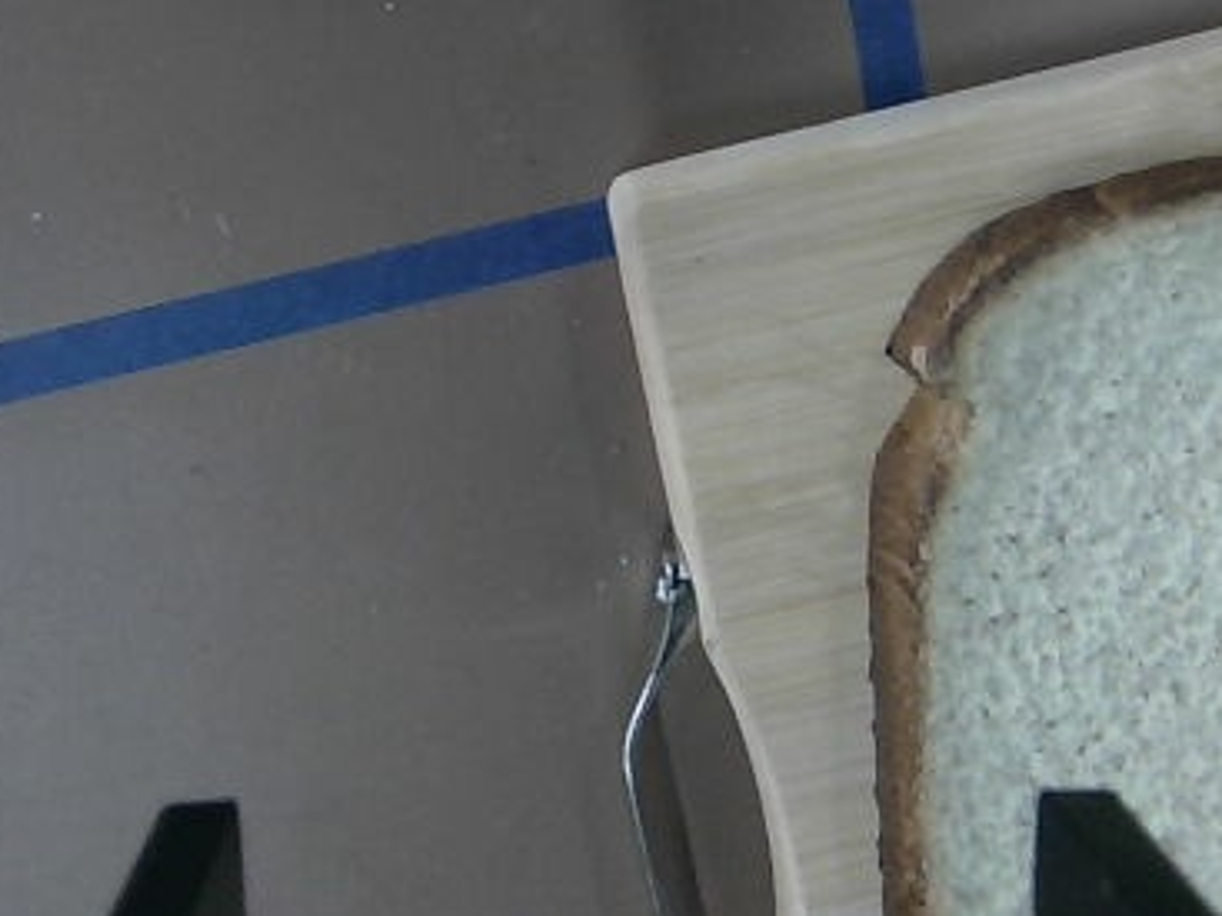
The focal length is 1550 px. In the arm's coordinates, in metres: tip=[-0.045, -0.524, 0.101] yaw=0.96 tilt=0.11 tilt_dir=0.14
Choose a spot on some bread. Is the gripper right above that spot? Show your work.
Bread: at (1210, 467)
Where the gripper would land: (541, 521)
Gap right in the image ≈ 0.101 m
Gap up in the image ≈ 0.013 m
Image right, in the arm's axes = (cos(yaw), sin(yaw)) = (cos(0.96), sin(0.96)) = (0.574, 0.819)
Image up, in the arm's axes = (-sin(yaw), cos(yaw)) = (-0.819, 0.574)
Move = gap right × image right + gap up × image up = 0.101 × (0.574, 0.819) + 0.013 × (-0.819, 0.574) = (0.047, 0.090) m
Goal = tip + move = (-0.045, -0.524) + (0.047, 0.090) = (0.002, -0.434) m
Distance to move = √(0.047² + 0.090²) = 0.102 m
Lined up (within 0.02 m)? 0.102 ≥ 0.02, so no
